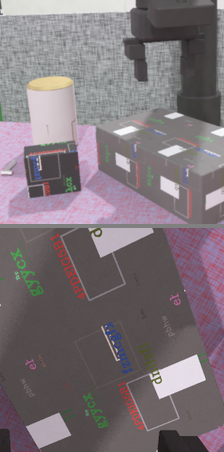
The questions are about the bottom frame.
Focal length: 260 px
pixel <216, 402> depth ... 16 centimeters
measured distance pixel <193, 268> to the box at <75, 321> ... 12 centimeters
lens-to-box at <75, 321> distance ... 14 centimeters
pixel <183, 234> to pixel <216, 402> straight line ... 13 centimeters
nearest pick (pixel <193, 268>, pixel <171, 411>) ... pixel <171, 411>
